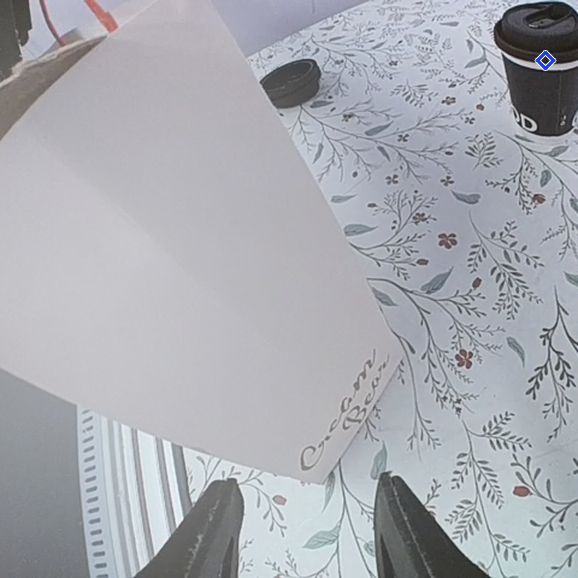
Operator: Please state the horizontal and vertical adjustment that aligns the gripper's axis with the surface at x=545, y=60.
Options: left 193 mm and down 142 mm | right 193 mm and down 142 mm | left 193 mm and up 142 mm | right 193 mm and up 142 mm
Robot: right 193 mm and up 142 mm
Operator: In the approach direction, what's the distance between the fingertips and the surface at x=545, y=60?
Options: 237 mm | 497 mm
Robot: 237 mm
